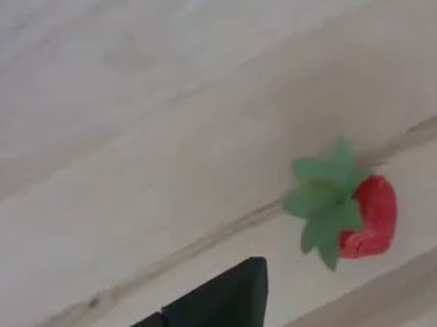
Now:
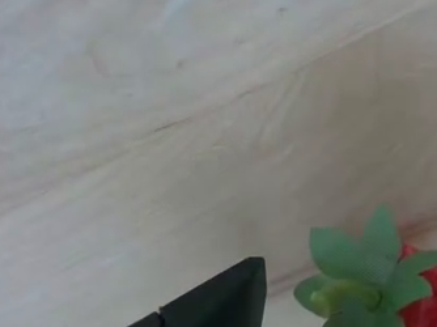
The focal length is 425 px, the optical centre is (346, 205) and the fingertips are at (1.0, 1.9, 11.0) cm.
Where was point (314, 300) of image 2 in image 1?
[298, 209]
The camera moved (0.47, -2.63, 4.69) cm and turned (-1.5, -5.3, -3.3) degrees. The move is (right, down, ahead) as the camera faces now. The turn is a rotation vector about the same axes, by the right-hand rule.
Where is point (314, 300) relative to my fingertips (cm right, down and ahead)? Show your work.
Match in image 1: (298, 209)
Lens distortion: small
Without the rotation = (298, 209) rotated by (1.5, 5.3, 3.3) degrees = (338, 196)
Parallax in y = 196 − 300 = -104 px
Pixels from centre = 196 − 205 = -9 px
Depth = (focal length × move down − pixels from centre × move ahead) / parallax = (425 × (-2.63) − (-9) × 4.69) / (-104) = (-1117.75 − (-42.21)) / (-104) = -1075.54 / (-104) = 10.3 cm
Right of the camera = (x − centre x) × depth / focal length = (314 − 346) × 10.3 / 425 = -0.8 cm
Down from the camera = (y − centre y) × depth / focal length = (300 − 205) × 10.3 / 425 = 2.3 cm
From the fingertips = (right, down, depth) − fingertips = (-0.8, 2.3, 10.3) − (1.0, 1.9, 11.0) = (-1.8, 0.4, -0.7) cm
Would closing now pinch that exact spot? yes
